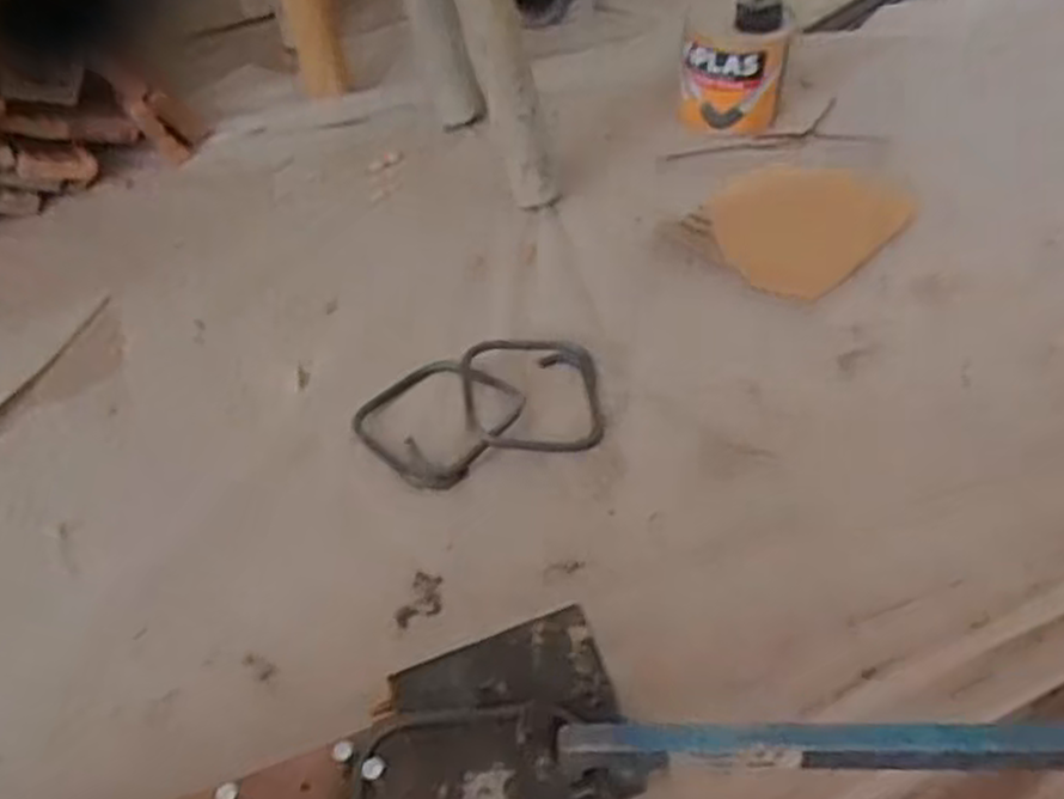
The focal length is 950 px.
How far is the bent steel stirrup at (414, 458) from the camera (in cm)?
65.7
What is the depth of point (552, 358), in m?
0.655
